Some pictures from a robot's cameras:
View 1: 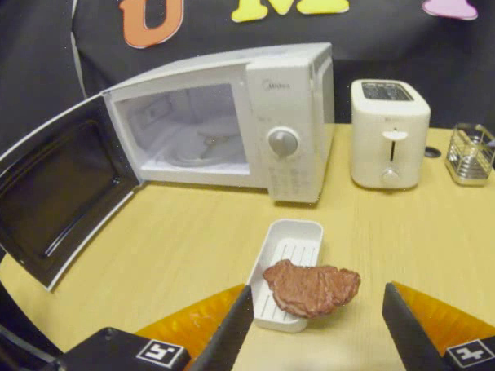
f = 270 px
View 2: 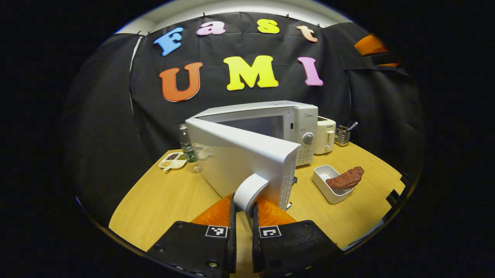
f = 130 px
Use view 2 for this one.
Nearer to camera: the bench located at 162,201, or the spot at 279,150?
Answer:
The spot at 279,150 is the nearer one.
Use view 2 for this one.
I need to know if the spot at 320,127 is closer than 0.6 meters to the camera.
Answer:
yes
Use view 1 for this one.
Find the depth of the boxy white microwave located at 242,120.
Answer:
The boxy white microwave located at 242,120 sits about 0.371 meters away.
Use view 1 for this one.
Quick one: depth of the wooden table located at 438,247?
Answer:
Maybe 0.263 meters.
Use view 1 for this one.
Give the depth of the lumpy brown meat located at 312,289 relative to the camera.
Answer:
Estimated at 0.213 meters.
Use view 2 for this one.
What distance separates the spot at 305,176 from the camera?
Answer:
Estimated at 0.366 meters.
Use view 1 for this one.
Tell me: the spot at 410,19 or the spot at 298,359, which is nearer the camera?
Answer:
The spot at 298,359 is closer to the camera.
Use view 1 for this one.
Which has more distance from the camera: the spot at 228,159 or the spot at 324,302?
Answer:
The spot at 228,159 sits farther back.
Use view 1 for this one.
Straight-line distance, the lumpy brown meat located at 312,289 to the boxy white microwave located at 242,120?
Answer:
About 0.274 meters apart.
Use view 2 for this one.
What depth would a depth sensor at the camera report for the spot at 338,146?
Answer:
Maybe 0.520 meters.
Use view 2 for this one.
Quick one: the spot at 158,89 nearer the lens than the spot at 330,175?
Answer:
no
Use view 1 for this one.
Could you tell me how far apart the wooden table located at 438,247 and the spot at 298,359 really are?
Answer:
It's about 0.239 meters.
